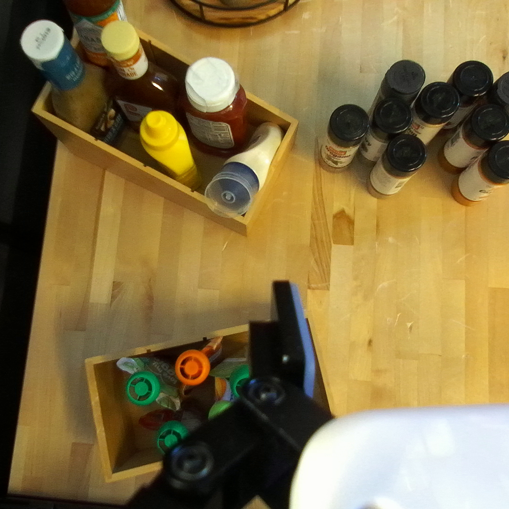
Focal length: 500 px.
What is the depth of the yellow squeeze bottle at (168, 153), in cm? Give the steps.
Real size ≈ 3.9 cm
Endpoints: (159, 162), (186, 138)
Size in pixels = √((186 - 159)² + (162 - 138)²) = 36 px
Distance = focal length × real size / size in pixels = 500 × 3.9 / 36 = 54.2 cm
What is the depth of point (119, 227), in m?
0.66
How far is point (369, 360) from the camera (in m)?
0.61
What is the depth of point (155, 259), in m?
0.65
